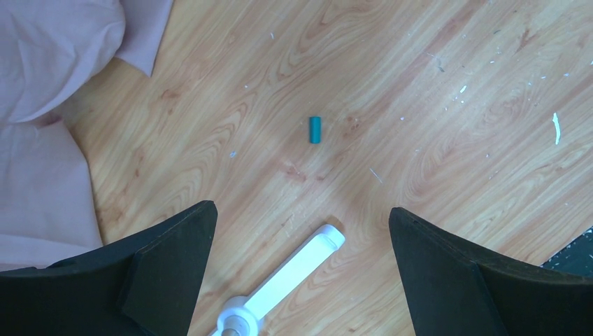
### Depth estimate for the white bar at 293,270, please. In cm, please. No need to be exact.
The depth is 37 cm.

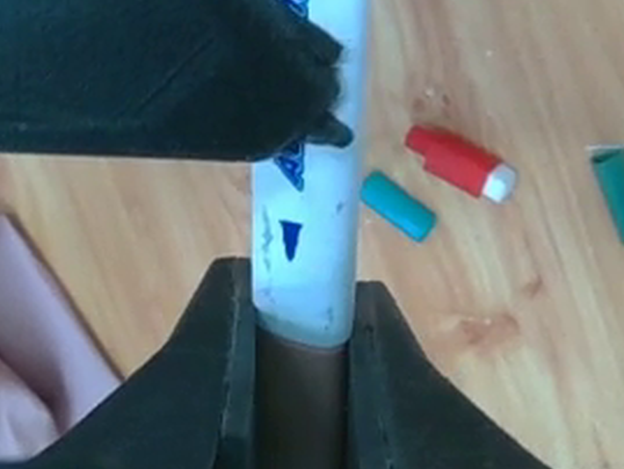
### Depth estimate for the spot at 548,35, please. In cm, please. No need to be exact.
The depth is 32 cm.

